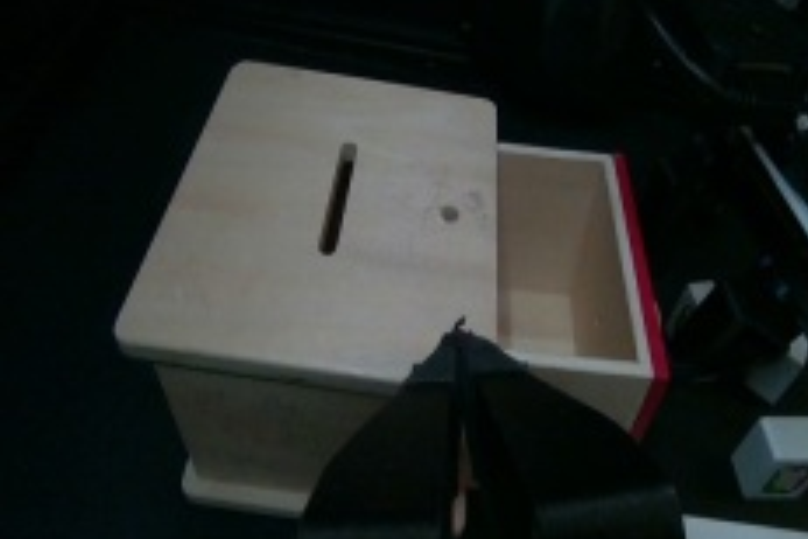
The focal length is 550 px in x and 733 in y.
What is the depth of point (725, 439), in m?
0.34
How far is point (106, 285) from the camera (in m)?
0.35
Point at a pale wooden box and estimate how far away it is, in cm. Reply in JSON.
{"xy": [267, 348], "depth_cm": 20.8}
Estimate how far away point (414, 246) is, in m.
0.24
